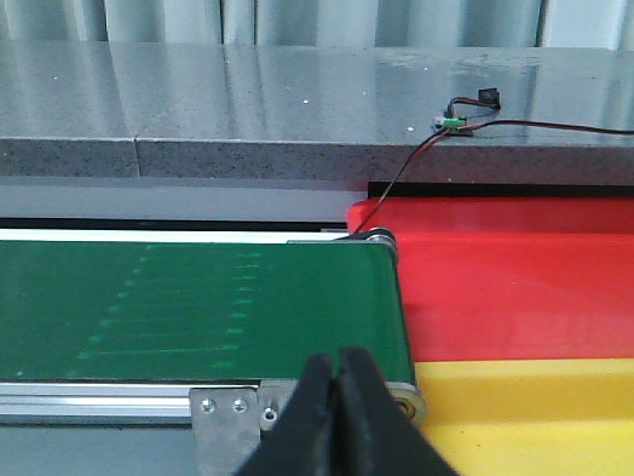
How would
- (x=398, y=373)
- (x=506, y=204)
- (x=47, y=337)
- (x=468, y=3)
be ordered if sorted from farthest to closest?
(x=468, y=3), (x=506, y=204), (x=47, y=337), (x=398, y=373)

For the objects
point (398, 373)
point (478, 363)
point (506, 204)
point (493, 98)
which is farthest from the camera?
point (493, 98)

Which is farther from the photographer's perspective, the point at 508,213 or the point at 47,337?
the point at 508,213

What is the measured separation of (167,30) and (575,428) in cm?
102.6

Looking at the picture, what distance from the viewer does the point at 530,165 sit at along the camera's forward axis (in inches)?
21.67

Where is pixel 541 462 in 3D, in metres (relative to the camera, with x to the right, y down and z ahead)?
(0.124, 0.124, 0.330)

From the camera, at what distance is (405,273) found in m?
0.522

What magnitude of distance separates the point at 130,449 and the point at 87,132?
1.122ft

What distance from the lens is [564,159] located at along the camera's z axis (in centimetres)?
54.6

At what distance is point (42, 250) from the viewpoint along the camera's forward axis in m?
0.420

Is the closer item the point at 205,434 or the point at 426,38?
the point at 205,434

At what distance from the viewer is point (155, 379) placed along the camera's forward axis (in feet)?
0.972

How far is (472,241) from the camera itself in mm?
576

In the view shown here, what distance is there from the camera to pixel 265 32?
111.5cm

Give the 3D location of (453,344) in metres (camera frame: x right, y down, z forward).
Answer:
(0.098, 0.077, 0.429)

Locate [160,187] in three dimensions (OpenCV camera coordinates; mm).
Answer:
(-156, -51, 597)

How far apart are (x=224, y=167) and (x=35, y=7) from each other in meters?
0.820

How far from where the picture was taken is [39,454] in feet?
1.130

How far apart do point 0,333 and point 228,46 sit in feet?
2.772

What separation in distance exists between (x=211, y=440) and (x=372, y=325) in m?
0.104

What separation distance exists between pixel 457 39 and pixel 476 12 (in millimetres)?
59

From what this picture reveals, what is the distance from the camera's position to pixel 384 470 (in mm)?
73

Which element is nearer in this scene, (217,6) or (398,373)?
(398,373)
